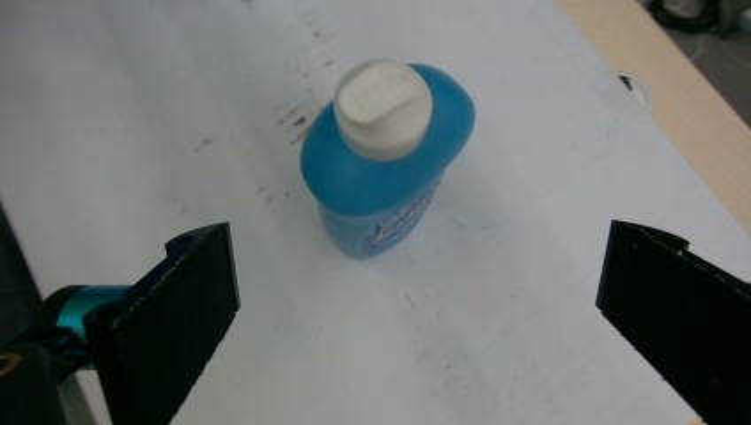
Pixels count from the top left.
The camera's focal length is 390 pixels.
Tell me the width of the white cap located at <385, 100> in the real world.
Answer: About 31 millimeters.
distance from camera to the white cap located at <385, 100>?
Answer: About 117 millimeters.
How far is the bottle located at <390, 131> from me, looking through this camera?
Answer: About 122 millimeters.
